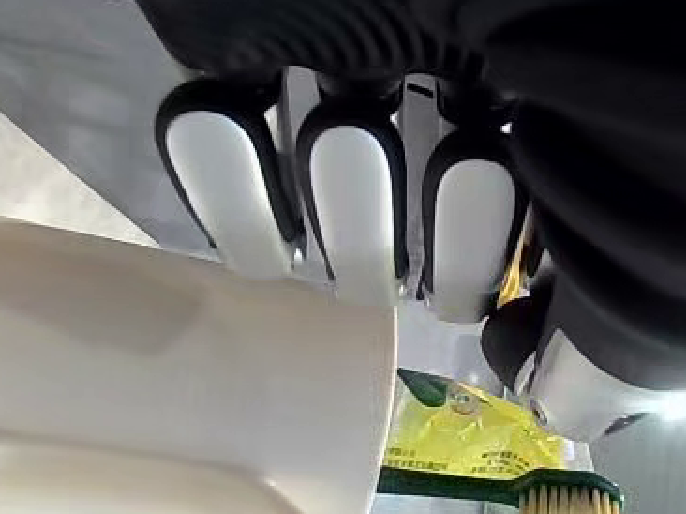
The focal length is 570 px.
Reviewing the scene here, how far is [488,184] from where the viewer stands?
87 millimetres

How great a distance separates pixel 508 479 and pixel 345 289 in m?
0.093

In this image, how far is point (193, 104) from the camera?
93mm

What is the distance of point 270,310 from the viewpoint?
135mm

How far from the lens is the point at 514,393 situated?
11.1 cm

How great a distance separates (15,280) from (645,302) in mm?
122

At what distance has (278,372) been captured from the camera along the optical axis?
12.7 cm

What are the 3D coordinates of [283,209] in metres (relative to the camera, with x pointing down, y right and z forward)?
(-0.009, -0.010, 0.111)

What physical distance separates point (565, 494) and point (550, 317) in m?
0.052

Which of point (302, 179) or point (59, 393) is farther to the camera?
point (59, 393)

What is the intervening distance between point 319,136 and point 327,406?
2.46 inches

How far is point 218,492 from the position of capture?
11.9 cm

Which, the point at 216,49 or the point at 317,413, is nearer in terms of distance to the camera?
the point at 216,49

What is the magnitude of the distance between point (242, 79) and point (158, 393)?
0.221 ft

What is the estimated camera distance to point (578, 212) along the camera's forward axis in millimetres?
65

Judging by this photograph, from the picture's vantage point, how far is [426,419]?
0.586ft

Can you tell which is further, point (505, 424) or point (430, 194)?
point (505, 424)

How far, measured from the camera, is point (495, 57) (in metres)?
0.063

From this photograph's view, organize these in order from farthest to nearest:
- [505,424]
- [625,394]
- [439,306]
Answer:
1. [505,424]
2. [439,306]
3. [625,394]

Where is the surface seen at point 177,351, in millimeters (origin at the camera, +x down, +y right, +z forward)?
(20, -34, 127)

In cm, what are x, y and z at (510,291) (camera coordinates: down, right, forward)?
(0.7, 3.4, 11.1)

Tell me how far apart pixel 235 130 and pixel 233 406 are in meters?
0.060

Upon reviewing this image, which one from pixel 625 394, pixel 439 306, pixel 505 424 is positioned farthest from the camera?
pixel 505 424
